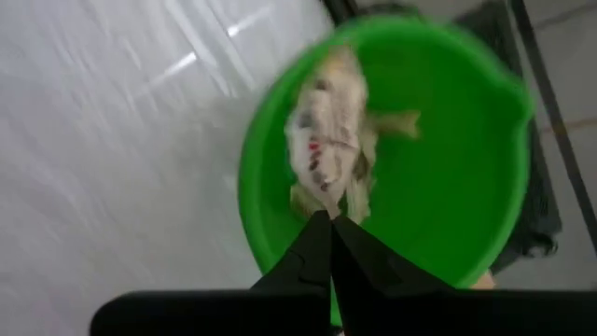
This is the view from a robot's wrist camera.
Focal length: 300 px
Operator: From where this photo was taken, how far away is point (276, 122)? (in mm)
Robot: Roughly 144 mm
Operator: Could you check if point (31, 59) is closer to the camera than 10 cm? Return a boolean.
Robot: False
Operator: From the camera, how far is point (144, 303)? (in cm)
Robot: Roughly 3 cm
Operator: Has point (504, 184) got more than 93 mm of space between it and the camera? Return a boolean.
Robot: True
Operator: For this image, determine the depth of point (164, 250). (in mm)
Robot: Roughly 272 mm
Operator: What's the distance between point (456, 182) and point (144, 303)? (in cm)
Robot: Roughly 23 cm
